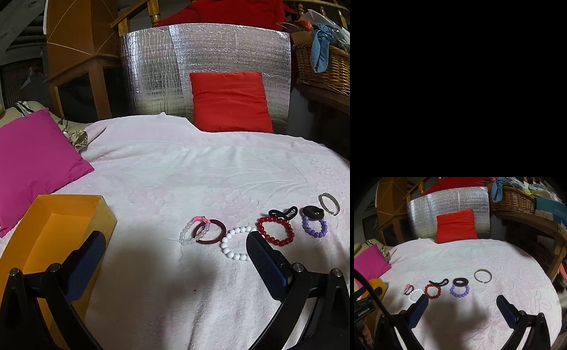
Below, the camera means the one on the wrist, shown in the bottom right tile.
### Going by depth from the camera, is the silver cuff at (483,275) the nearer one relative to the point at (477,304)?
No.

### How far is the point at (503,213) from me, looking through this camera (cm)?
50.7

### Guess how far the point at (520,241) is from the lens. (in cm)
69.8

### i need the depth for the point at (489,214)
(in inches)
28.9

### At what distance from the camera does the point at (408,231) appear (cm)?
83.3

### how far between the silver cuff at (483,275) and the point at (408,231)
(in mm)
1100

